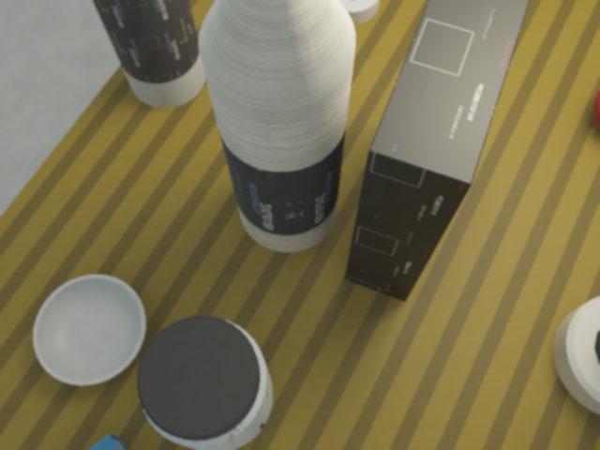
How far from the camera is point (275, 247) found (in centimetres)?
53.7

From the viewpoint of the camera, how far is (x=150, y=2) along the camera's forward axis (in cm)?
47.5

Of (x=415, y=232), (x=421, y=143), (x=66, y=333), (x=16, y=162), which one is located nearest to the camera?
(x=421, y=143)

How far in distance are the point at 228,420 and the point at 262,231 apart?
0.173m

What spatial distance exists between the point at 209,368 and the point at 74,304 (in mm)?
184

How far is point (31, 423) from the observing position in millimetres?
493

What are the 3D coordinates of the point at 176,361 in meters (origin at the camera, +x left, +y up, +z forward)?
(0.079, -0.087, 0.397)

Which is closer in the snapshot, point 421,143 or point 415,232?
point 421,143

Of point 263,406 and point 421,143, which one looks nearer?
point 421,143

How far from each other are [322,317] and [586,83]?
352 mm

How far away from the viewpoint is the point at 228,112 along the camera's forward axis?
14.00 inches

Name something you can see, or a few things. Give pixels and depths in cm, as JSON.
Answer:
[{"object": "jar", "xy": [204, 384], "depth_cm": 39.1}]

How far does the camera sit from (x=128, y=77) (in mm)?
577

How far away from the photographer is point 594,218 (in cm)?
55.5

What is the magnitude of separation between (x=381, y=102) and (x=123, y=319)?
0.313 meters

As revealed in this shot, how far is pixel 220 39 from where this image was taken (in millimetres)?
321

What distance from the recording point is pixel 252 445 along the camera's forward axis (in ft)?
1.590

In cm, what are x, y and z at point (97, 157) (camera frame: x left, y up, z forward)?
(19.1, 6.4, 58.3)
